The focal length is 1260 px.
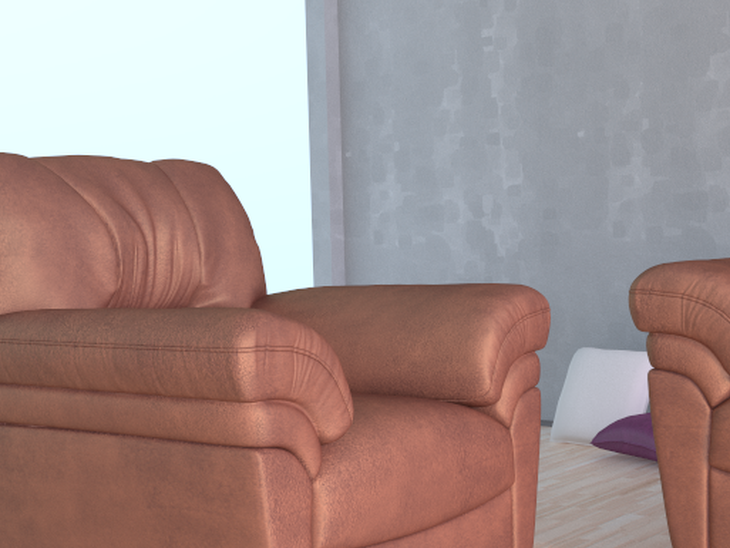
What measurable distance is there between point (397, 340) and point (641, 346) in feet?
7.32

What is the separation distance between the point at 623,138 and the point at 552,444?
1108 millimetres

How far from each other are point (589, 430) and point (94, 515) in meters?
2.48

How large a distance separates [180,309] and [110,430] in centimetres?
24

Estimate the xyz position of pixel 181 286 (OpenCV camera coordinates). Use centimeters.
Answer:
(-39, 3, 265)

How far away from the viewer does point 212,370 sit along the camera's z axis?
72.9 inches

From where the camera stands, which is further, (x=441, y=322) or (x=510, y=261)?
(x=510, y=261)

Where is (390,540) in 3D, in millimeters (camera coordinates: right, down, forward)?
(44, 453, 2136)

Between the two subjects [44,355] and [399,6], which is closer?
[44,355]

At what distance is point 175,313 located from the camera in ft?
6.40

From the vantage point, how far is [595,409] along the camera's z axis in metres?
4.28

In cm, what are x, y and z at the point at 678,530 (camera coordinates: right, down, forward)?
(64, 53, 262)

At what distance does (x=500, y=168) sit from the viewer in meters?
4.85

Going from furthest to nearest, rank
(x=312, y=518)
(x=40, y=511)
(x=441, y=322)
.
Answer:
(x=441, y=322) → (x=40, y=511) → (x=312, y=518)

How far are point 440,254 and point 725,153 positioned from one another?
1.18 meters

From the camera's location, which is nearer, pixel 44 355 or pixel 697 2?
pixel 44 355

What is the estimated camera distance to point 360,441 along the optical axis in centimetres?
208

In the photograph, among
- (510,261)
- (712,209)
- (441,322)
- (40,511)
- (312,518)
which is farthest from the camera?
(510,261)

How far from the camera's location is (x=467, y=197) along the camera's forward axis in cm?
494

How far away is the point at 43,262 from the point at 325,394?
69 cm

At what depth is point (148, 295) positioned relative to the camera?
8.52 feet

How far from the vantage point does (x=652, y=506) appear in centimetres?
334

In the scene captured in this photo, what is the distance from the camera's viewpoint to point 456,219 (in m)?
4.98
